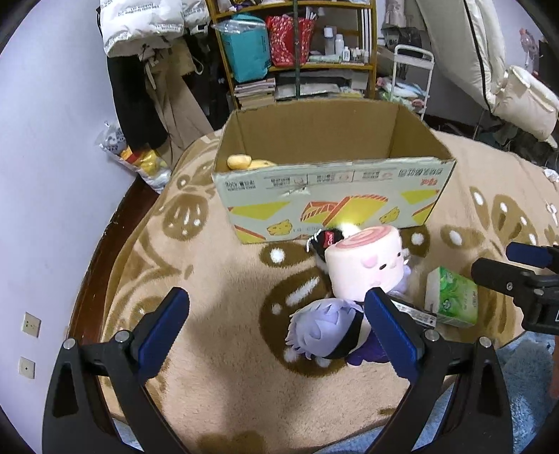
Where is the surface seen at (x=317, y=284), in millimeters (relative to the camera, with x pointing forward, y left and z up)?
(230, -41, -62)

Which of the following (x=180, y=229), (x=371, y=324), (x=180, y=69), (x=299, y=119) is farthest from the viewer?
(x=180, y=69)

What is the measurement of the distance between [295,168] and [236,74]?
2.960ft

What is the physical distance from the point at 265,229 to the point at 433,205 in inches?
8.09

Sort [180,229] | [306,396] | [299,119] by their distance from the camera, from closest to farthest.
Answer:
[306,396], [299,119], [180,229]

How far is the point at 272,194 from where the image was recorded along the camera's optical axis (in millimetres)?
197

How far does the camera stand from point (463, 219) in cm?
25.1

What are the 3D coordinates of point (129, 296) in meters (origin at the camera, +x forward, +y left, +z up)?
(0.257, 0.223, -0.103)

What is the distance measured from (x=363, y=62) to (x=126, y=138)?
3.748ft

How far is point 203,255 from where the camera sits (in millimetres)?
279

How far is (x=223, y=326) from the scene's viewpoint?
0.215 metres

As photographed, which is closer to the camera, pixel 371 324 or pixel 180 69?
pixel 371 324

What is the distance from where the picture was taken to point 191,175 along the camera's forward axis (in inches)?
15.53

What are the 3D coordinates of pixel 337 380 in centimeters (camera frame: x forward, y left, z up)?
(17.2, -5.8, -15.1)

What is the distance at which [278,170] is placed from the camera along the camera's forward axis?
0.173 meters

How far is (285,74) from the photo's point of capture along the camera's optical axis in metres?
0.841

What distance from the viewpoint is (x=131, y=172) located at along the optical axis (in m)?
0.981

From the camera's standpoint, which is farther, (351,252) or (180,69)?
(180,69)

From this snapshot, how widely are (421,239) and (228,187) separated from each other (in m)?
0.243

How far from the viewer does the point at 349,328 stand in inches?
6.07

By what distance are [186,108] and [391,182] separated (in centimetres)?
97.4

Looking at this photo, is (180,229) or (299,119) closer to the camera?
(299,119)

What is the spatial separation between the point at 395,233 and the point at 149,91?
97.6 cm
